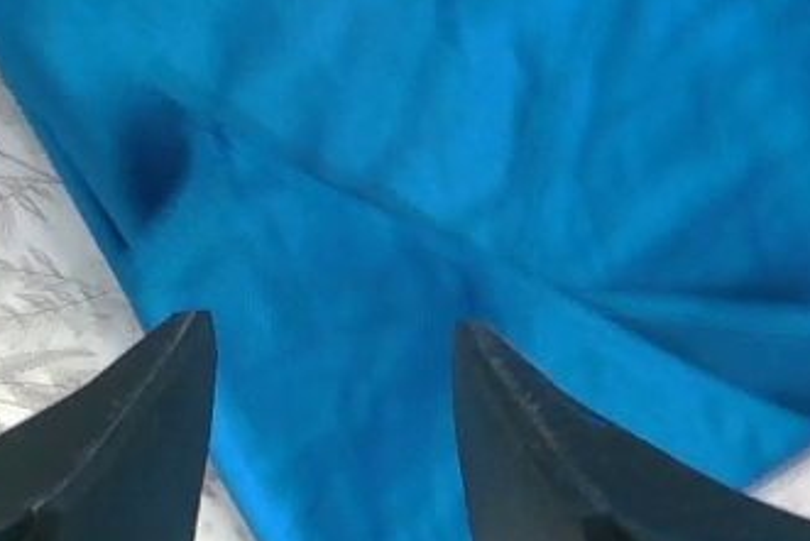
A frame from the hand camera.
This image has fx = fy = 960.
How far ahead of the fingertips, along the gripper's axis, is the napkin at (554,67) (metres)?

0.122 metres from the fingertips.

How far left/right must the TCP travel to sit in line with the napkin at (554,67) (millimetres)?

Should be 61 millimetres right.

